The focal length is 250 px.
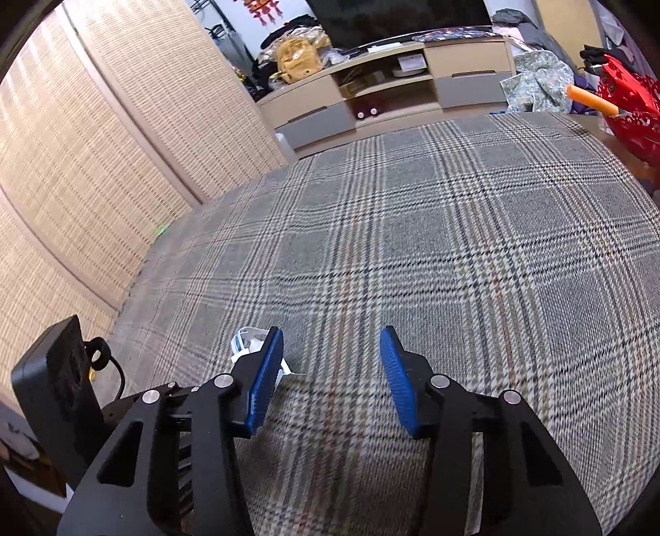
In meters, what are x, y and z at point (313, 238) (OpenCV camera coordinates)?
(-0.018, -0.037, 0.281)

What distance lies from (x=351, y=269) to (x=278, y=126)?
145.2 cm

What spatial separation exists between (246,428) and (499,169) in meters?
0.32

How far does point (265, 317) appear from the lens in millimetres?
240

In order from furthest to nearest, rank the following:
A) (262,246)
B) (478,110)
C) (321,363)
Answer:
(478,110) > (262,246) > (321,363)

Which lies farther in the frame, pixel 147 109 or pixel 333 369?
pixel 147 109

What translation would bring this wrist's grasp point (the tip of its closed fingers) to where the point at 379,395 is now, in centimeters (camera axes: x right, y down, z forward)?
(3.2, 4.5, 2.3)

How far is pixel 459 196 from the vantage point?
226 millimetres

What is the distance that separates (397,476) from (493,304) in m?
0.13

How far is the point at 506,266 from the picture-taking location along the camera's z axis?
0.16 meters

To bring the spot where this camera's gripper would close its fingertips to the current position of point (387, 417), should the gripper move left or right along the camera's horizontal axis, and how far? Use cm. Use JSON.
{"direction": "right", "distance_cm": 3.6}

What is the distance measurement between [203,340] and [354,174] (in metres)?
0.29

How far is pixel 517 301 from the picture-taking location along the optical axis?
144 mm

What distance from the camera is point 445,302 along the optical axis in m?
0.17

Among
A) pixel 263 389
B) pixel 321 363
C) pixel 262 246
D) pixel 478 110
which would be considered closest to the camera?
pixel 263 389

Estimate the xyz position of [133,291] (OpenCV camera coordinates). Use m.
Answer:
(-0.477, 0.048, 0.484)

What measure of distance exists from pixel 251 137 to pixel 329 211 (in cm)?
80.2

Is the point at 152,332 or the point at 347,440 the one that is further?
the point at 152,332

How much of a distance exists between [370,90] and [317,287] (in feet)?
4.44

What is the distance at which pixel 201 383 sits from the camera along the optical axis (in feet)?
0.73

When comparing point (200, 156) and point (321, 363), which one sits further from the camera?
point (200, 156)

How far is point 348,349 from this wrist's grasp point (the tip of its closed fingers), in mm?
60

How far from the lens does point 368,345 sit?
179 mm

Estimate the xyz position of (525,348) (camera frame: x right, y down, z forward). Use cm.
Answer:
(12.7, 4.9, 12.3)

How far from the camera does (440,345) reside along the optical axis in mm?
155

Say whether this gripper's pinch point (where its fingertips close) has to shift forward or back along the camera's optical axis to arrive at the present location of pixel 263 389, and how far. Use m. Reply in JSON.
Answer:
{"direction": "back", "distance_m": 0.047}

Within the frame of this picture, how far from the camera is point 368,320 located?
0.19 meters
